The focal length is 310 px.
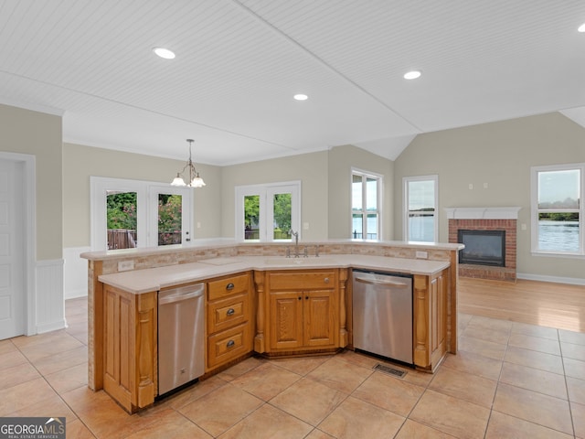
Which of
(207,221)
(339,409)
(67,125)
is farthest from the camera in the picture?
(207,221)

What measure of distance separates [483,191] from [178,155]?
6.74 metres

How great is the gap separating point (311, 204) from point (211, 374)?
3793mm

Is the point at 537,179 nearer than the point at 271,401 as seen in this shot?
No

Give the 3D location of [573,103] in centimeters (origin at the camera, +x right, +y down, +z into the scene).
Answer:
(310, -128, 346)

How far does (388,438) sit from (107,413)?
1.91m

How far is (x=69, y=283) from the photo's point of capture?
16.9ft

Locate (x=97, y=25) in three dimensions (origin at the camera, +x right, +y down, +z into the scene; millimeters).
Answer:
(-1282, -1276, 2059)

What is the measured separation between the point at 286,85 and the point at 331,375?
268 centimetres

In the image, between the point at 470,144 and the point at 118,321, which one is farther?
the point at 470,144

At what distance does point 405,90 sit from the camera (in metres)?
3.14

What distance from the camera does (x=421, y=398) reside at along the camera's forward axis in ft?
7.74

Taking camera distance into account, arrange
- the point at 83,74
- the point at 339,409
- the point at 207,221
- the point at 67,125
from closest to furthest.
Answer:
the point at 339,409 → the point at 83,74 → the point at 67,125 → the point at 207,221

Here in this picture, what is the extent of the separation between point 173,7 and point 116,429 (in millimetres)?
2667

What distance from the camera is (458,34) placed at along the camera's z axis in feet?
7.03

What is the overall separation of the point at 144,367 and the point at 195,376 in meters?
0.46

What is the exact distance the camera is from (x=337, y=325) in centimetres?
307

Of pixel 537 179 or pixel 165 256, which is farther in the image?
pixel 537 179

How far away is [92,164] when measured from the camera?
5.34 m

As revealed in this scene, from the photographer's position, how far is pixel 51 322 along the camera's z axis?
12.4 feet

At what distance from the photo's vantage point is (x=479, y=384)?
8.36 feet

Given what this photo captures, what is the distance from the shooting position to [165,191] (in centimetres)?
639

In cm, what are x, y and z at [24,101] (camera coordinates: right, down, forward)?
(-297, -131, 347)
